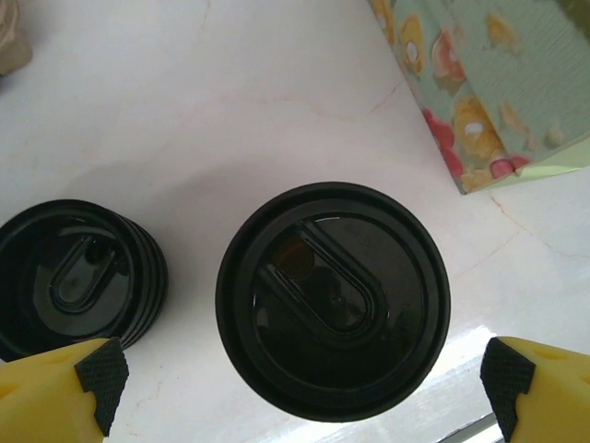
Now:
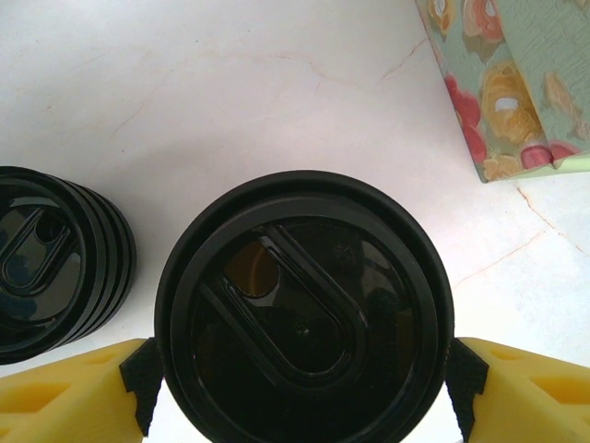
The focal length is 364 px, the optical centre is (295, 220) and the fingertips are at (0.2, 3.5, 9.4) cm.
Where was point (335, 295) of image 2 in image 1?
[360, 271]
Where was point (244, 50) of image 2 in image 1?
[252, 95]
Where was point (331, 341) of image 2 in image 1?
[360, 305]
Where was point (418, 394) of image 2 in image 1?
[427, 343]
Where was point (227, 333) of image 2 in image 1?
[280, 305]
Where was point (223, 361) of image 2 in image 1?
[279, 326]
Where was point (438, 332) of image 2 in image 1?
[438, 298]
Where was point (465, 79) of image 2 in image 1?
[438, 111]
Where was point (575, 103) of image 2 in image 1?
[524, 124]
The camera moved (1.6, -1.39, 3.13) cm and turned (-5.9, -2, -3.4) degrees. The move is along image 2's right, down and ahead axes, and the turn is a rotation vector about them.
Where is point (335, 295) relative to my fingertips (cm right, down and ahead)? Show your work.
Match in image 1: (360, 271)
Lens distortion: small
With the camera's turn undone = (360, 271) rotated by (5.9, 2, 3.4) degrees = (370, 238)
Parallax in y = 238 - 295 = -57 px
Pixels from centre = 238 - 220 = 18 px
Depth = (focal length * move down - pixels from centre * move ahead) / parallax = (364 * (-1.39) - 18 * 3.13) / (-57) = (-505.96 - 56.34) / (-57) = -562.3 / (-57) = 9.9 cm
Right of the camera = (x - centre x) * depth / focal length = (335 - 295) * 9.9 / 364 = 1.1 cm
Down from the camera = (y - centre y) * depth / focal length = (295 - 220) * 9.9 / 364 = 2.0 cm
From the fingertips = (right, down, depth) - fingertips = (1.1, 2.0, 9.9) - (0.2, 3.5, 9.4) = (0.9, -1.5, 0.5) cm
Between the fingers? maybe
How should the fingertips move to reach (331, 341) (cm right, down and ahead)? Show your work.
Match in image 1: (360, 305)
Lens distortion: small
With the camera's turn undone = (360, 305) rotated by (5.9, 2, 3.4) degrees = (368, 271)
Parallax in y = 271 - 341 = -70 px
Pixels from centre = 271 - 220 = 51 px
Depth = (focal length * move down - pixels from centre * move ahead) / parallax = (364 * (-1.39) - 51 * 3.13) / (-70) = (-505.96 - 159.63) / (-70) = -665.59 / (-70) = 9.5 cm
Right of the camera = (x - centre x) * depth / focal length = (331 - 295) * 9.5 / 364 = 0.9 cm
Down from the camera = (y - centre y) * depth / focal length = (341 - 220) * 9.5 / 364 = 3.2 cm
From the fingertips = (right, down, depth) - fingertips = (0.9, 3.2, 9.5) - (0.2, 3.5, 9.4) = (0.7, -0.3, 0.1) cm
Between the fingers? yes
